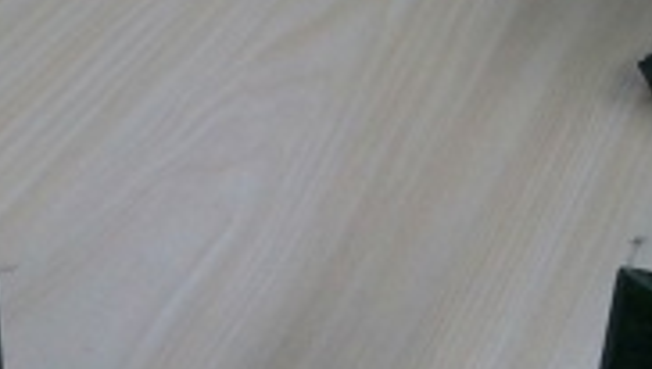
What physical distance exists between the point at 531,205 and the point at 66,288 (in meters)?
0.151

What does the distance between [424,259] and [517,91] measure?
8.2 centimetres

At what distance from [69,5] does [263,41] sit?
0.073 m

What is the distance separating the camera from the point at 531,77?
11.71 inches

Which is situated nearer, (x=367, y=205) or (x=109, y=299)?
(x=109, y=299)

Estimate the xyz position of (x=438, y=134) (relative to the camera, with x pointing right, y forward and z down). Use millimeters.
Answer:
(37, 275, -16)

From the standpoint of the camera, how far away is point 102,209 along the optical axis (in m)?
0.237

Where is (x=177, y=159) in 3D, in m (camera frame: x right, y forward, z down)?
(-0.049, 0.252, -0.008)

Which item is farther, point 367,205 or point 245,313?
point 367,205

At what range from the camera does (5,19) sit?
0.905 ft

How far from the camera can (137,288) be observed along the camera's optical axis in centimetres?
22.3

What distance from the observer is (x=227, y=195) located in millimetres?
247

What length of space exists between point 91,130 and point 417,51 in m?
0.122

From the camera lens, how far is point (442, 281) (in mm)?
242

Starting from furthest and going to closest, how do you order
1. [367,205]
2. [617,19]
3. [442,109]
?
[617,19]
[442,109]
[367,205]

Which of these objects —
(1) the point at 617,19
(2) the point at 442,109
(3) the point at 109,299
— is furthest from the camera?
(1) the point at 617,19

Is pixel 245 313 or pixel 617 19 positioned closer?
pixel 245 313

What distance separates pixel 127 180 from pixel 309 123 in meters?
0.066

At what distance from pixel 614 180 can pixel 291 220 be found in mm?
111

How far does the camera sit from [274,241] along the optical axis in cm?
24.0

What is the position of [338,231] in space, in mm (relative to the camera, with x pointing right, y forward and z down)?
(3, 246, 15)

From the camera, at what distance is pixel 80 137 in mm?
251

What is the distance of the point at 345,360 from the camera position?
0.726ft
